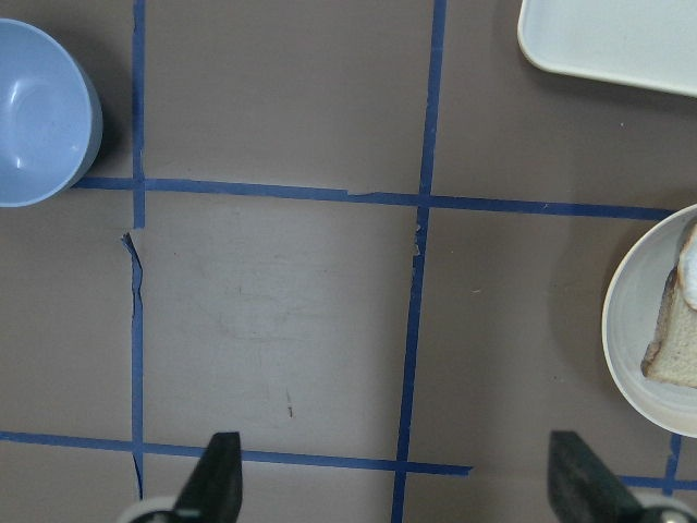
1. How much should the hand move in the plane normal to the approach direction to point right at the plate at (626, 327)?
0.217 meters to the right, then 0.026 meters down
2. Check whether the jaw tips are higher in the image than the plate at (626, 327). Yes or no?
no
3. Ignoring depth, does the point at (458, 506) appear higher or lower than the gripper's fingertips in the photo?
lower
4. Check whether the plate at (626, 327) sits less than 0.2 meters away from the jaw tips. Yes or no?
no
